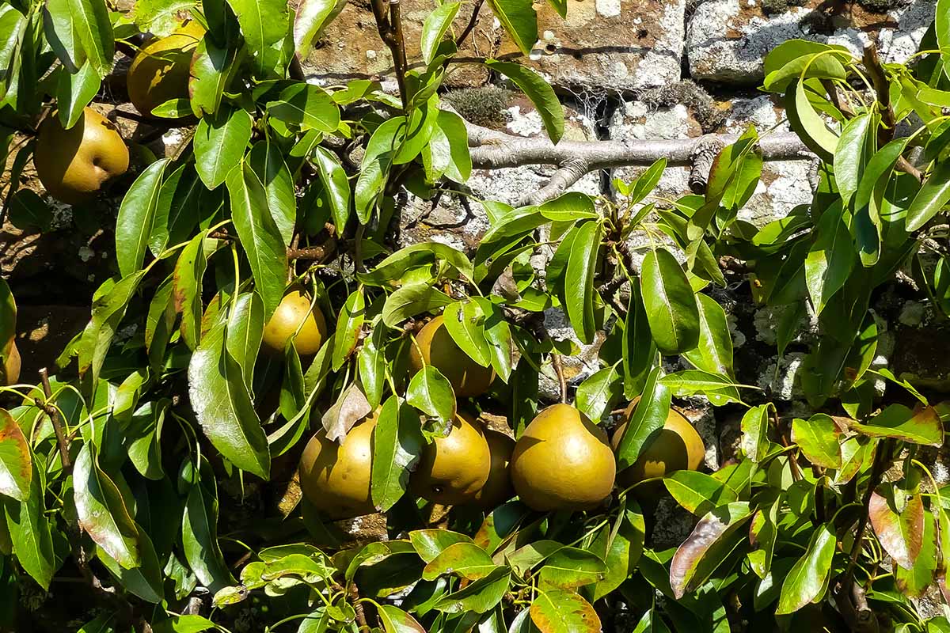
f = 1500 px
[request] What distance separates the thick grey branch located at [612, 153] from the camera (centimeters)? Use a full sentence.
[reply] Looking through the camera, the thick grey branch located at [612, 153] is about 120.3 cm away.
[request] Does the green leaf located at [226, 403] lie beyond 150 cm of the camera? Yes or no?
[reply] No
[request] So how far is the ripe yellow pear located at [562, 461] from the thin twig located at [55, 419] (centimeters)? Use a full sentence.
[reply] The distance of the ripe yellow pear located at [562, 461] from the thin twig located at [55, 419] is about 33.6 cm.
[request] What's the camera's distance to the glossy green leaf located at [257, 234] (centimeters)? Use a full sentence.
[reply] In camera coordinates, the glossy green leaf located at [257, 234] has a depth of 99.4 cm.
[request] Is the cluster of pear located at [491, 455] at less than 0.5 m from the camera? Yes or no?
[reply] No
